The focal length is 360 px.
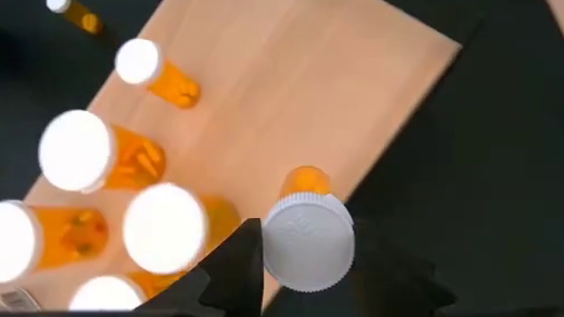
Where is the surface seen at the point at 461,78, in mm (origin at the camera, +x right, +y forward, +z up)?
(177, 358, 79)

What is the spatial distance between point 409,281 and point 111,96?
0.866 ft

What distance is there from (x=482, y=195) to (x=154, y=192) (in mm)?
301

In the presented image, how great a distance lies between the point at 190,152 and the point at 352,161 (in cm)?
11.1

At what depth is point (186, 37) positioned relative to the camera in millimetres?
265

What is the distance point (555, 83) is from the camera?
0.338m

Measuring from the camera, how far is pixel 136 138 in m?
0.237

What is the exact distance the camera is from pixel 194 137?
25.3 cm

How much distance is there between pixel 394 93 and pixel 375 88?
1.2 cm

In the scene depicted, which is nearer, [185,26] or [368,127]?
[368,127]

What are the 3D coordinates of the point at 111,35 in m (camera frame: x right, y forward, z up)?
(-0.213, 0.454, 0.154)

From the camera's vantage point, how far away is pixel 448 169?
1.149 feet

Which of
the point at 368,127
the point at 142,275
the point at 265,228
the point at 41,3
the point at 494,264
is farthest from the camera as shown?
the point at 41,3

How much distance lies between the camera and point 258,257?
7.9 centimetres

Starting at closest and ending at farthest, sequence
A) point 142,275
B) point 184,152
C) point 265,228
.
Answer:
point 265,228
point 142,275
point 184,152

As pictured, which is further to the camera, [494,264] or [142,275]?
[494,264]

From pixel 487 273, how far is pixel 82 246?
34.0 cm

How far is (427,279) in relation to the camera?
0.217 feet

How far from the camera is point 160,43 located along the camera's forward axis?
26.9 cm

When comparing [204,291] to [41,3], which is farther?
[41,3]

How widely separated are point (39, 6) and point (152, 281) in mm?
466

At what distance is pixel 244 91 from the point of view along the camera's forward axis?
249 millimetres

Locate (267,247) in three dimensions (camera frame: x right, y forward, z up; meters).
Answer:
(-0.004, 0.096, -0.024)
